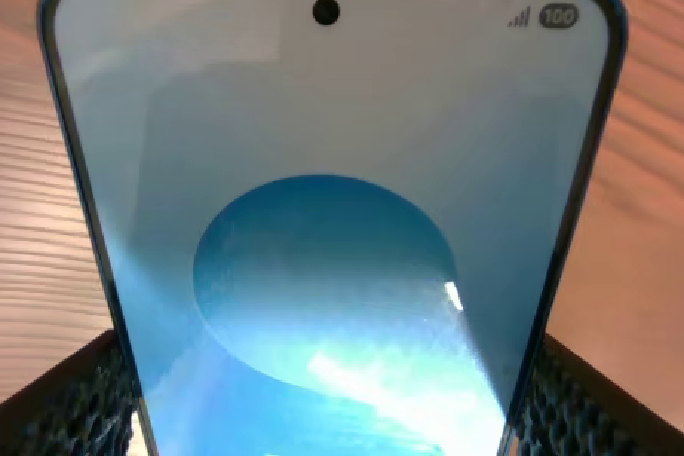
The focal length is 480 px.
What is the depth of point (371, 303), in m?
0.080
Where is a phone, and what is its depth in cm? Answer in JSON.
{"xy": [334, 119], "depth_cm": 6.5}
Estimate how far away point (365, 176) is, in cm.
6.9
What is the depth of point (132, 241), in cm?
7.6
